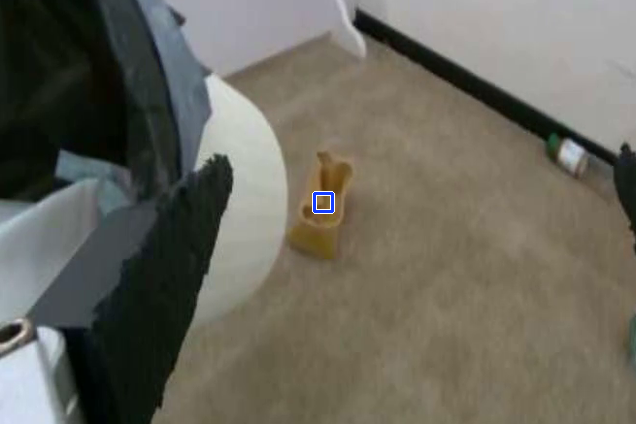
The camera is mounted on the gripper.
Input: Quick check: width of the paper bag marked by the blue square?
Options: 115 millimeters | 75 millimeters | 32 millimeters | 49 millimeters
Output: 75 millimeters
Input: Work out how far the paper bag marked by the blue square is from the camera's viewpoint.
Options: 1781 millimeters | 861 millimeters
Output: 861 millimeters
